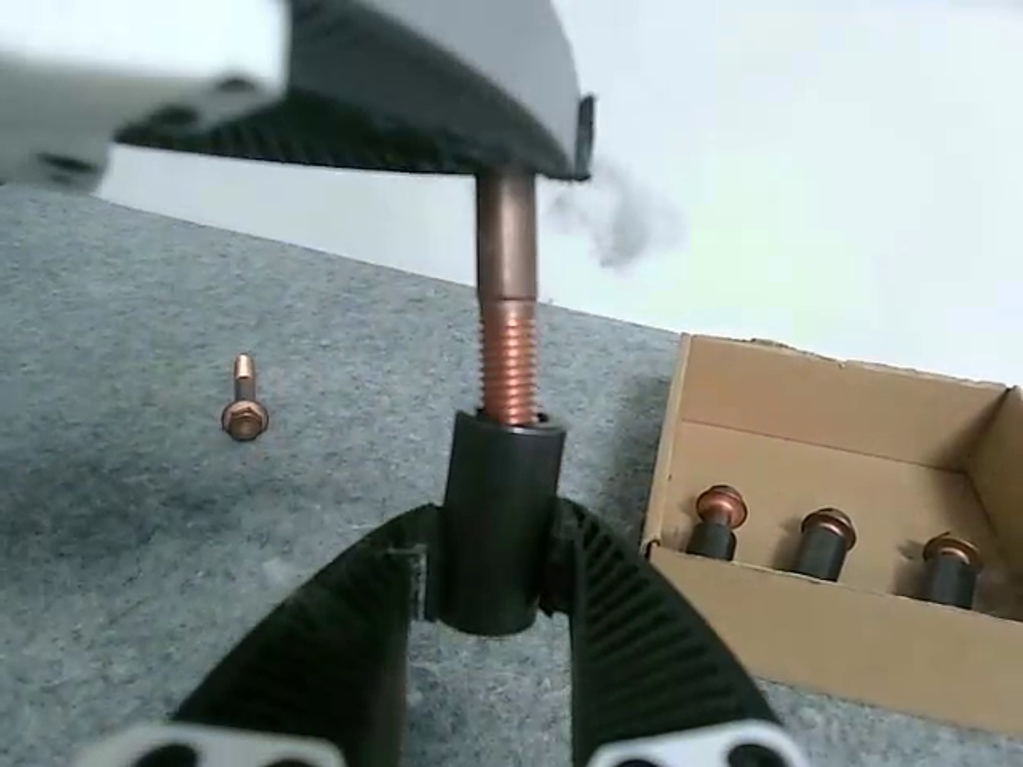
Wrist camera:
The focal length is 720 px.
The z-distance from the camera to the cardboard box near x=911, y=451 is three hundred fifty-four millimetres.
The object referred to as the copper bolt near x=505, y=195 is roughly forty millimetres long.
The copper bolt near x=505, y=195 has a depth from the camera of one hundred fifteen millimetres.
